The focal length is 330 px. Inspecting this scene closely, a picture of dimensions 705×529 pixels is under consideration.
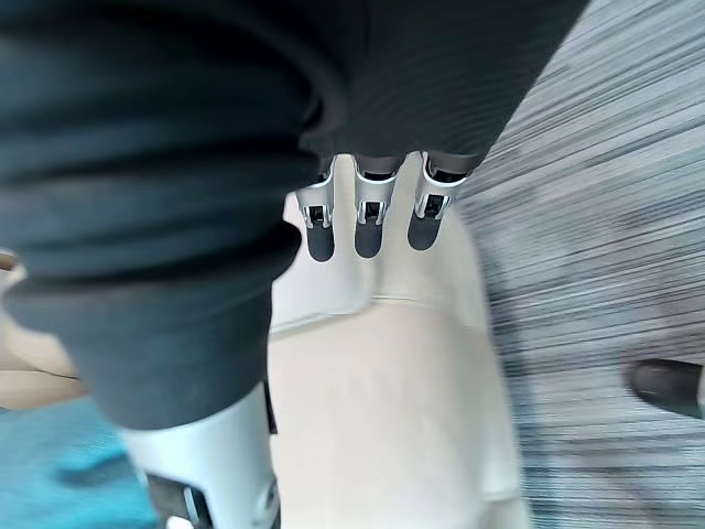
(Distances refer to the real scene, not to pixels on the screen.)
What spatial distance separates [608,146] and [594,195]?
3.44 inches

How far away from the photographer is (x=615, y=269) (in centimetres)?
51.4

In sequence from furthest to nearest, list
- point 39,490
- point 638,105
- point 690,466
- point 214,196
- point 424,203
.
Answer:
point 638,105 > point 690,466 > point 39,490 > point 424,203 > point 214,196

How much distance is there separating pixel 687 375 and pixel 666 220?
0.723 ft

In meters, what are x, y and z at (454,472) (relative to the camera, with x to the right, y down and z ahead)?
(0.099, 0.175, 0.303)

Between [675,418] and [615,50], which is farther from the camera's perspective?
[615,50]

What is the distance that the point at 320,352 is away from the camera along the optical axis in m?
0.304

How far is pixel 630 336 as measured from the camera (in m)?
0.493

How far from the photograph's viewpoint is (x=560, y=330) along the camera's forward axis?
543 millimetres

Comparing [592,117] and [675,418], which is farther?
[592,117]

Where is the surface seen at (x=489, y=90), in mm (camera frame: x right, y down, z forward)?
(30, -39, 70)

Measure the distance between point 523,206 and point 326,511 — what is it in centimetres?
57.9

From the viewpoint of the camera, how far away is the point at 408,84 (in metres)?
0.065

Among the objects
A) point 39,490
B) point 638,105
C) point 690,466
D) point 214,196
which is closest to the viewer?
point 214,196

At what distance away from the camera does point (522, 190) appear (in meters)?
0.618

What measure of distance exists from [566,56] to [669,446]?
0.670 metres

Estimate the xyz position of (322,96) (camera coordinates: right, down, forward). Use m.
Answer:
(-0.004, -0.033, 0.060)

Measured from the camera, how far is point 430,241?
0.168m

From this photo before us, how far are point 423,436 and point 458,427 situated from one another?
64 millimetres

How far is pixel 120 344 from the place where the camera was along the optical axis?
0.172 ft

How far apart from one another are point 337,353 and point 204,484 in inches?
9.34

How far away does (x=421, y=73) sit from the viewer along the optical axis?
63 mm
